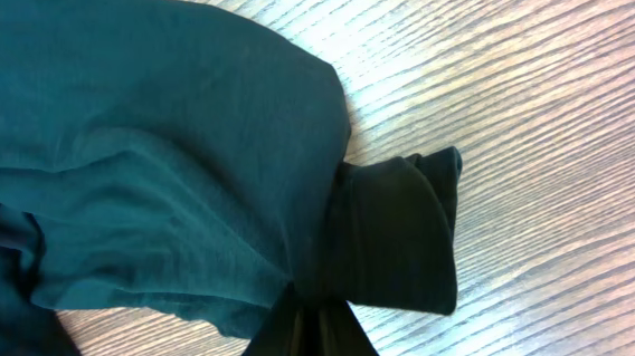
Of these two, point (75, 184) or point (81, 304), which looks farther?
point (81, 304)

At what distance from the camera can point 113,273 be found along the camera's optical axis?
0.28 metres

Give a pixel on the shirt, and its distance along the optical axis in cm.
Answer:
[147,137], 25.0 cm

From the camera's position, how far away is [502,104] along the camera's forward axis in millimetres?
245

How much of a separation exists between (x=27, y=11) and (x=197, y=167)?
6.90 inches

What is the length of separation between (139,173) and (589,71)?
31.5cm

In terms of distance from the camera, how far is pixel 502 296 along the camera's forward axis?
26.1cm

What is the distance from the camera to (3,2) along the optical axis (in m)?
0.26

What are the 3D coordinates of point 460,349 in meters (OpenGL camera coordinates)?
(0.104, -0.126, -0.269)

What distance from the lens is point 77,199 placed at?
0.880ft

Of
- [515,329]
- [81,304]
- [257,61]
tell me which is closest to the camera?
[257,61]

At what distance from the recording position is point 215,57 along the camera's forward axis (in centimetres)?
24.4

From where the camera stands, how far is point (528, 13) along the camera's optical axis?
237 mm

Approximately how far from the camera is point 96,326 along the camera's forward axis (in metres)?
0.30

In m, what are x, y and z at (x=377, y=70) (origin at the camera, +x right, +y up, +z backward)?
(0.041, 0.075, -0.251)

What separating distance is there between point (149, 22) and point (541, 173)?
0.29m

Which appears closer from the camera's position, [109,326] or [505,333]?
[505,333]

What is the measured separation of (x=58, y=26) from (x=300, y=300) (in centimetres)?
28.9
